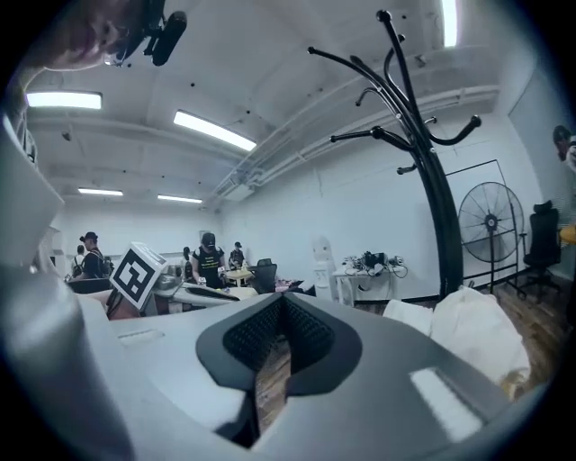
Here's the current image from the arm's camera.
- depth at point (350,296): 2.0 metres
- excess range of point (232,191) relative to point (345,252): 1.1 metres
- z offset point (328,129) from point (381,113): 0.9 metres
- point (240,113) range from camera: 2.0 metres
